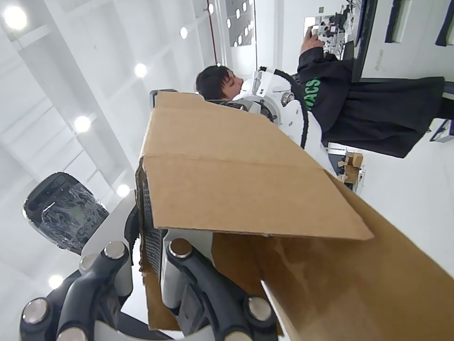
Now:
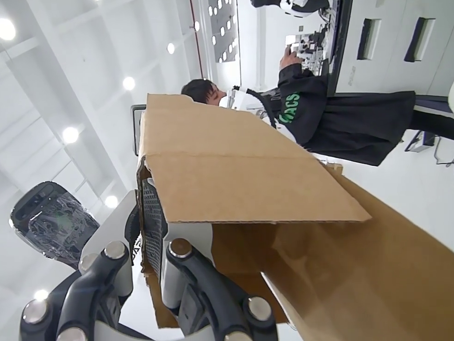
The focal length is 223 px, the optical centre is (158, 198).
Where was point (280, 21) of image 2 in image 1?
[300, 2]
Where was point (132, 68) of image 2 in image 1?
[143, 54]
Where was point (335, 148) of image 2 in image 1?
[357, 137]
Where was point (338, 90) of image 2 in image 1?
[364, 75]
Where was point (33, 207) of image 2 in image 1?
[46, 197]
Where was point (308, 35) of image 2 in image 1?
[328, 17]
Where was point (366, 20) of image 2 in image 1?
[395, 0]
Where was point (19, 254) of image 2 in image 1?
[35, 241]
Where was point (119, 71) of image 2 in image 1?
[130, 58]
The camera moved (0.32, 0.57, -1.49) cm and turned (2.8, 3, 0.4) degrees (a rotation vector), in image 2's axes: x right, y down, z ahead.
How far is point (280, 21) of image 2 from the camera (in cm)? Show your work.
In image 1: (300, 2)
Lens distortion: too large to triangulate
Estimated depth ≈ 526.3 cm
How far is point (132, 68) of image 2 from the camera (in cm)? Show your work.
In image 1: (143, 54)
Lens distortion: small
Without the rotation = (143, 54) rotated by (-2.8, -3, -0.4) degrees = (131, 68)
Disparity in x = 131 − 132 = -1 px, too small to triangulate
Estimated depth ≈ 444.8 cm
